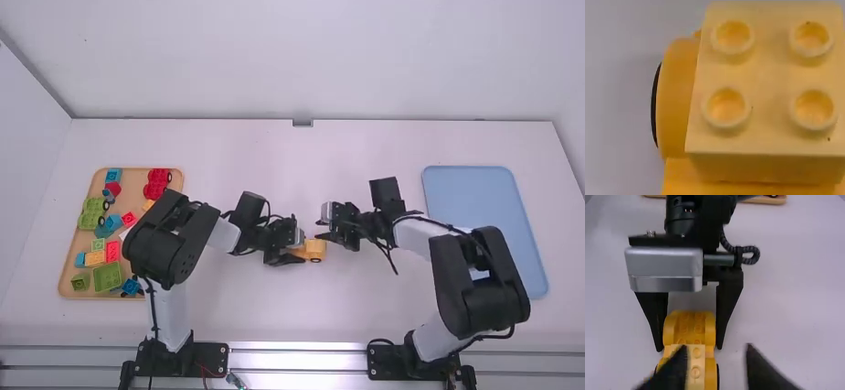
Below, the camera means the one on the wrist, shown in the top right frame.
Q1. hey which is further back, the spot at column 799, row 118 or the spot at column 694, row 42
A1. spot at column 694, row 42

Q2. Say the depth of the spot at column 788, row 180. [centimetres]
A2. 8.4

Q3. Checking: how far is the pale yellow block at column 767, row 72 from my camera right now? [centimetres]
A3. 7.9

